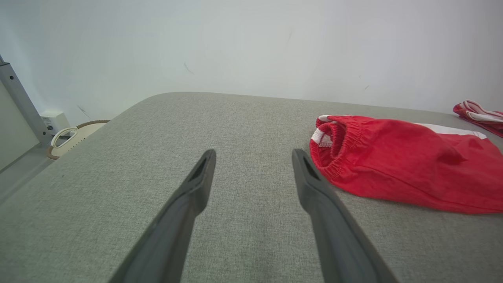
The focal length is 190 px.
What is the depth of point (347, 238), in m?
0.06
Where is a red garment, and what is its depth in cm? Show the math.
Position in the image: (393, 161)
Endpoints: (402, 201), (415, 123)
Apparent size = sqrt((415 - 402)^2 + (201 - 123)^2) = 79 px
Real size: about 8.4 cm
Depth = focal length * real size / apparent size = 190 * 8.4 / 79 = 20.2 cm
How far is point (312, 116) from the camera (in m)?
0.34
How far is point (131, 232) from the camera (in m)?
0.17
